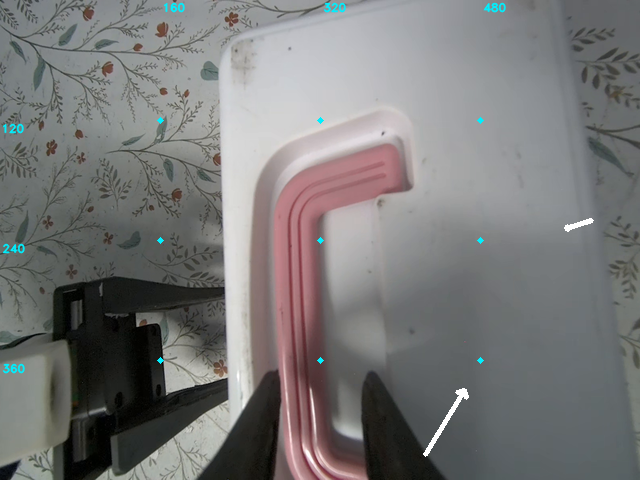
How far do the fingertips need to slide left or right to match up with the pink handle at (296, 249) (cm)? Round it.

left by 1 cm

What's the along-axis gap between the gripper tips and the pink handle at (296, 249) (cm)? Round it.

~3 cm

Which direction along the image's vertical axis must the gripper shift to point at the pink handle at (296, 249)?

up

